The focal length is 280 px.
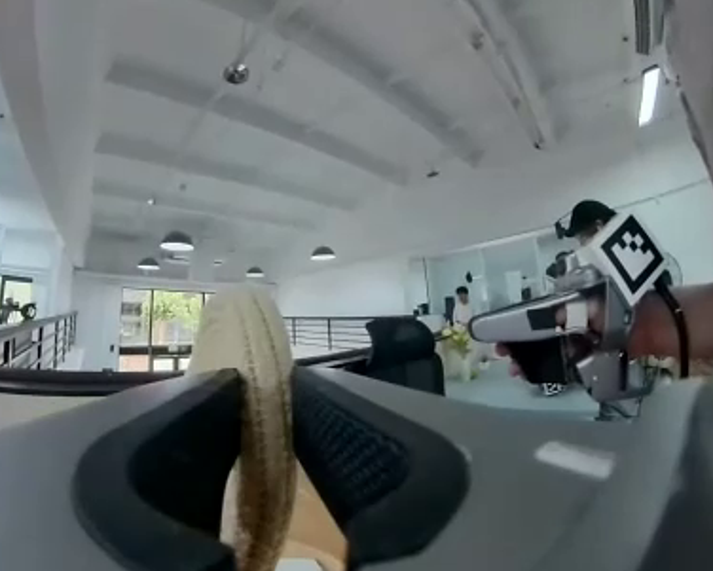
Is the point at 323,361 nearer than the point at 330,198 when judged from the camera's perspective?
Yes

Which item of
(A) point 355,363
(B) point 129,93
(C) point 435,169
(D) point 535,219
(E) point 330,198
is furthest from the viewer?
(E) point 330,198

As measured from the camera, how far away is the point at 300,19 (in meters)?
1.963

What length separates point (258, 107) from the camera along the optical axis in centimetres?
321.7

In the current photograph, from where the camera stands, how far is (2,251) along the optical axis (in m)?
2.492

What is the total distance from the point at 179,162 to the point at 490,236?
5937mm

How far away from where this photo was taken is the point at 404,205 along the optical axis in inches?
257.21

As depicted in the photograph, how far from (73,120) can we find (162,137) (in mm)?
2160

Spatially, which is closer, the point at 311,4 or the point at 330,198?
the point at 311,4

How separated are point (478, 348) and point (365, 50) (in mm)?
2991

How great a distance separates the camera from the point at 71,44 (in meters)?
0.723

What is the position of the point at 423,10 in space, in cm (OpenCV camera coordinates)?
(83.1, -249.6, 204.0)

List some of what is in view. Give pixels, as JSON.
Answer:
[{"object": "lid", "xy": [245, 342]}]

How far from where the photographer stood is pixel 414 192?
638.1cm

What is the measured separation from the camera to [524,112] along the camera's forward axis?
138.71 inches

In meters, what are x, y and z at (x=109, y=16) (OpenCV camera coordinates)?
(-2.083, -2.450, 1.219)

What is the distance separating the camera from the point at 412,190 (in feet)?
21.023

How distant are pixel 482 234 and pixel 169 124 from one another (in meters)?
5.914
